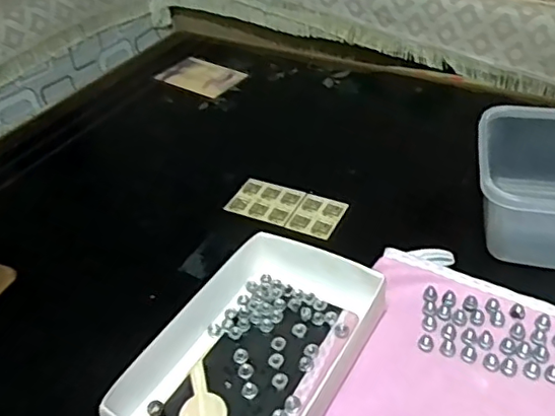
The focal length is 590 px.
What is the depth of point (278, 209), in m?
0.657
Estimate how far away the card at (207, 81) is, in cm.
92.0
